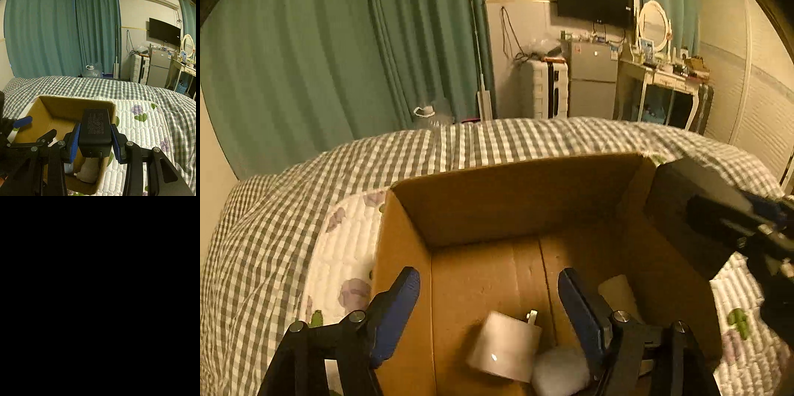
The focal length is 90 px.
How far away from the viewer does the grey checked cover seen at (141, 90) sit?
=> 38.0 cm
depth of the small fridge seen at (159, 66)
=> 130.6 cm
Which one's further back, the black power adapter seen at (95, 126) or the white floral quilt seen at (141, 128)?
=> the white floral quilt
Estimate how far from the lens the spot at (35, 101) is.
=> 22.4 cm
